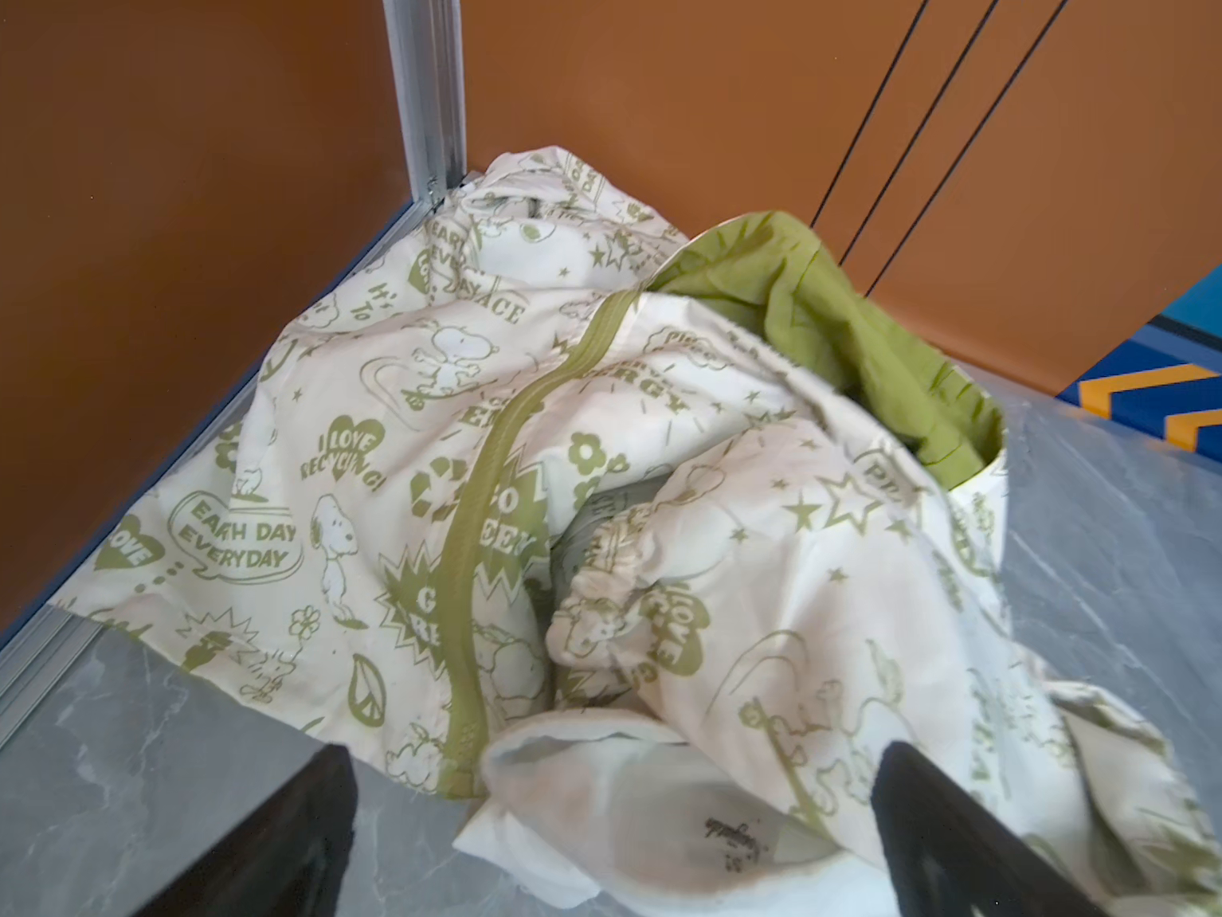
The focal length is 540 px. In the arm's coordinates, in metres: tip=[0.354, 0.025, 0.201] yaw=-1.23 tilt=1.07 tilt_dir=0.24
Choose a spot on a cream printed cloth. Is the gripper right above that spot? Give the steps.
Cream printed cloth: at (663, 722)
Going straight down, the gripper lands at: (565, 815)
Error right in the image ≈ 0.030 m
Error up in the image ≈ 0.024 m
Image right, in the arm's axes = (cos(yaw), sin(yaw)) = (cos(-1.23), sin(-1.23)) = (0.334, -0.942)
Image up, in the arm's axes = (-sin(yaw), cos(yaw)) = (0.942, 0.334)
Move = error right × image right + error up × image up = 0.030 × (0.334, -0.942) + 0.024 × (0.942, 0.334) = (0.033, -0.020) m
New position = tip + move = (0.354, 0.025) + (0.033, -0.020) = (0.387, 0.005) m
Length of the move = √(0.033² + (-0.020)²) = 0.039 m
Lined up (within 0.02 m)? 0.039 ≥ 0.02, so no
